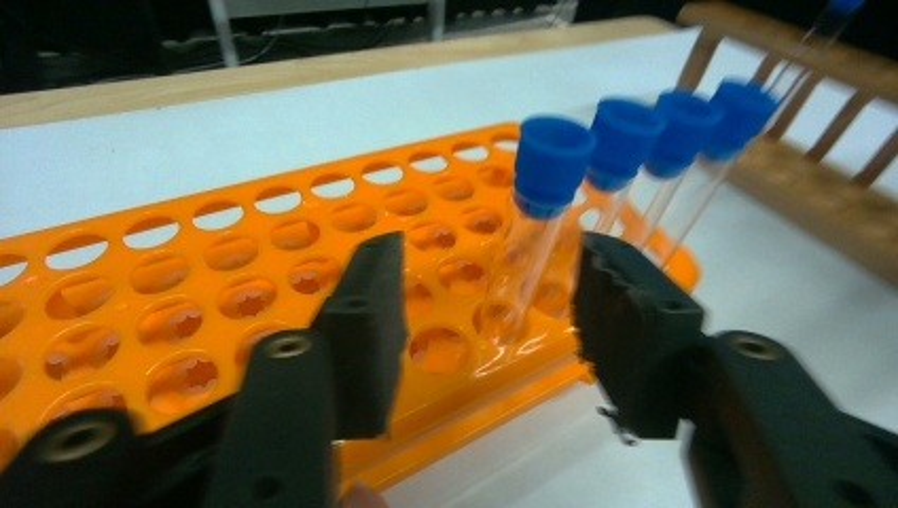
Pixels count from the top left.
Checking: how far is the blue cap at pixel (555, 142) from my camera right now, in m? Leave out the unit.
0.100

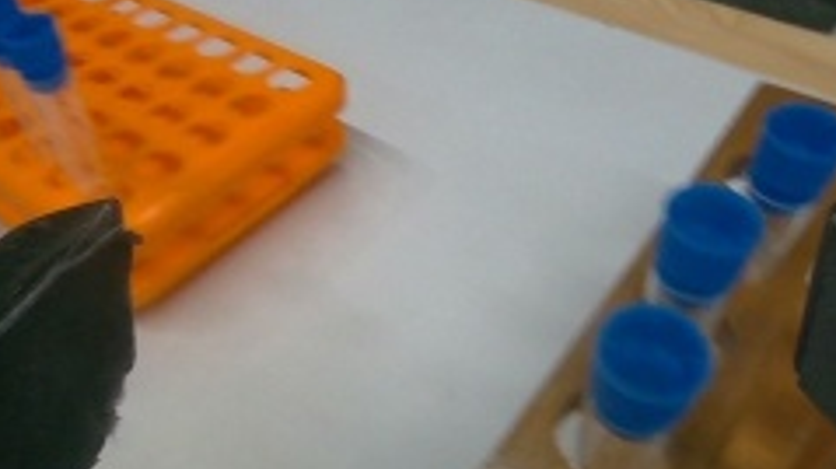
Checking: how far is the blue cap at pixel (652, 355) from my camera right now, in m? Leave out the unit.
0.111

